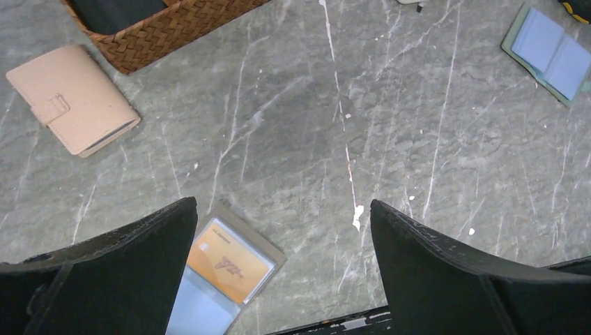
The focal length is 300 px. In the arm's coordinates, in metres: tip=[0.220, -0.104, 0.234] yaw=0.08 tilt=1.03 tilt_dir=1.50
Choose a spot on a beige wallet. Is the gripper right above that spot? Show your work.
Beige wallet: pixel (72, 98)
Where the gripper would land: (246, 206)
Error right in the image: about -0.187 m
Error up in the image: about 0.110 m
Image right, in the arm's axes = (cos(yaw), sin(yaw)) = (cos(0.08), sin(0.08)) = (0.997, 0.080)
Image up, in the arm's axes = (-sin(yaw), cos(yaw)) = (-0.080, 0.997)
Move = error right * image right + error up * image up = -0.187 * (0.997, 0.080) + 0.110 * (-0.080, 0.997) = (-0.195, 0.095) m
Target = tip + move = (0.220, -0.104) + (-0.195, 0.095) = (0.025, -0.009) m
Length of the move = sqrt((-0.195)^2 + 0.095^2) = 0.217 m
Lined up (within 0.02 m)? 0.217 >= 0.02, so no
